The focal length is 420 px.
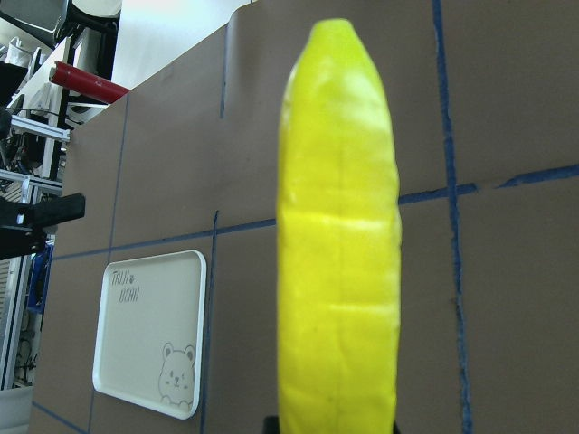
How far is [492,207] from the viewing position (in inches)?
15.57

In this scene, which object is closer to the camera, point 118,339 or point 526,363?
point 526,363

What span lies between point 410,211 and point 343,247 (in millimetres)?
371

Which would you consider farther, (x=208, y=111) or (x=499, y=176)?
(x=208, y=111)

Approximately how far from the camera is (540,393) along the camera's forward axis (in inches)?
13.48

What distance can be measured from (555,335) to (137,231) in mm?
775

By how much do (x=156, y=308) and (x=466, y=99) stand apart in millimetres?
622

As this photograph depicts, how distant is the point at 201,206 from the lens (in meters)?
0.736

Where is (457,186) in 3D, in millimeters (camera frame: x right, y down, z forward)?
(168, -29, 423)

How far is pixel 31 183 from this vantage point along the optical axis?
1.755 m

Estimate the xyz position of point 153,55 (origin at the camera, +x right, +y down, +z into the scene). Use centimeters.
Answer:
(-40.5, -47.3, 123.4)

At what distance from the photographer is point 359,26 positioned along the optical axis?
553 mm

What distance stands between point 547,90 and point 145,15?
1.301 meters

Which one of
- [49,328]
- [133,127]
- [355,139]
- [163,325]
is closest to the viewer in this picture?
[355,139]

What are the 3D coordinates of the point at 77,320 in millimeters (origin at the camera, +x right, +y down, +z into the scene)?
(-523, 257, 1024)

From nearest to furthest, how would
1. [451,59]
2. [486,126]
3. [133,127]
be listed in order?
[486,126], [451,59], [133,127]

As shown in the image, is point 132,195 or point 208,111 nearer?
point 208,111

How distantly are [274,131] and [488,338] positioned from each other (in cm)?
40.6

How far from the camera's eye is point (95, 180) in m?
1.105

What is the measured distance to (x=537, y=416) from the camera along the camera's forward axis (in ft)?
1.119

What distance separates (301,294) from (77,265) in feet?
3.736

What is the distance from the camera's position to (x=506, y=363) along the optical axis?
36.4cm

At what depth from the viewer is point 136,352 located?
0.797 metres
